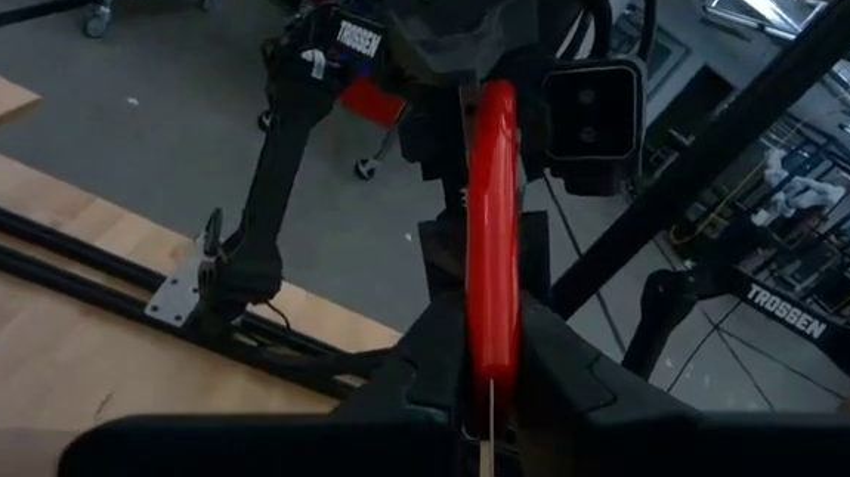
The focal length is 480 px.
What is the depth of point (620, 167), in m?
0.25
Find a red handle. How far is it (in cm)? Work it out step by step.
Position in the image: (491, 210)
Edge pixels: (467, 256), (518, 256)
Apparent size = 518 − 467 = 51 px
Actual size ≈ 1.1 cm
Distance from the camera = focal length × actual size ÷ apparent size = 480 × 1.1 ÷ 51 = 10.4 cm
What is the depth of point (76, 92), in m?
1.86
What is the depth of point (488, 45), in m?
0.19
